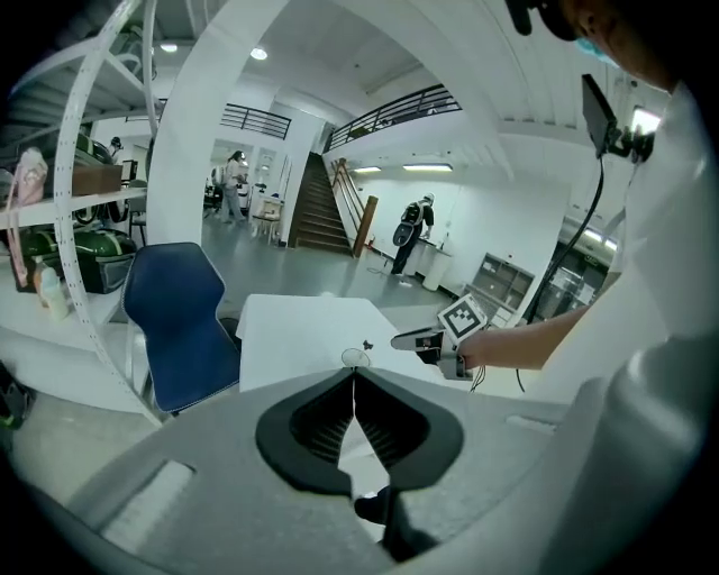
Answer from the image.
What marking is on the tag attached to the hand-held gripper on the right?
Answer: A black-and-white square-grid marker
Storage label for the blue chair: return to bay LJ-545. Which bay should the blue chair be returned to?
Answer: The blue chair should be returned to bay LJ-545.
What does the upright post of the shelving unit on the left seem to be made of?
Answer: The shelving post seems to be made of painted metal.
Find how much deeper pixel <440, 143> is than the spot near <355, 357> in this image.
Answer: Approx. 1.84m.
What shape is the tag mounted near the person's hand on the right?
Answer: Square
